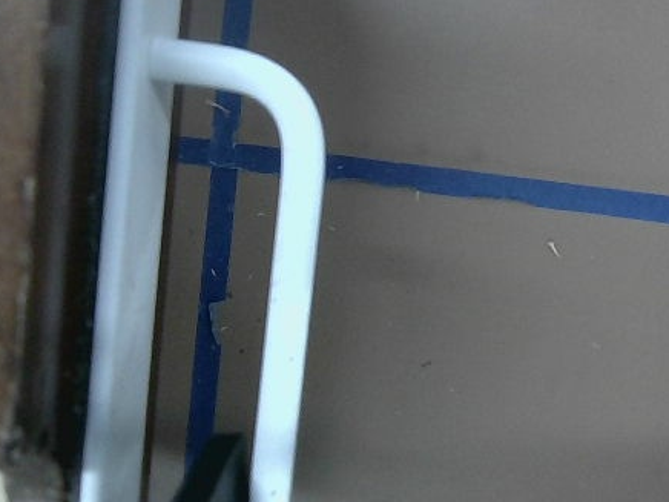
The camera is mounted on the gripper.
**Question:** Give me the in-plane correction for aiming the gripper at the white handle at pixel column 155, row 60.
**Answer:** 5.4 centimetres to the left and 8.3 centimetres up

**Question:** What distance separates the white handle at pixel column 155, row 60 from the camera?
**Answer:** around 11.7 centimetres

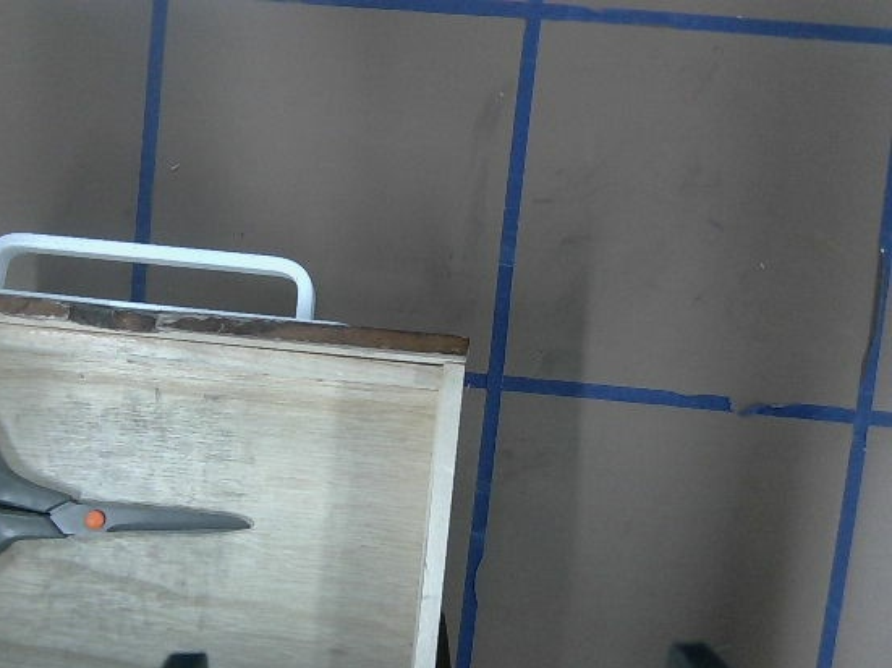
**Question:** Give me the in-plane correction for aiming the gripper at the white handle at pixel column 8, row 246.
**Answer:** 19.8 centimetres to the left and 10.9 centimetres up

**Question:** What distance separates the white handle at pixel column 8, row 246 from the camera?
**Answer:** around 37.6 centimetres

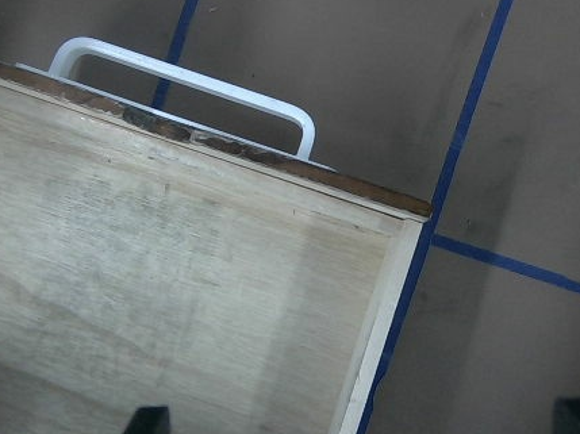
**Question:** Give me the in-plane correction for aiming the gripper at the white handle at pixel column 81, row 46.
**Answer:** 15.4 centimetres to the left and 12.3 centimetres up

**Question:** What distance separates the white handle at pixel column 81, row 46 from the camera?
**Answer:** around 38.5 centimetres

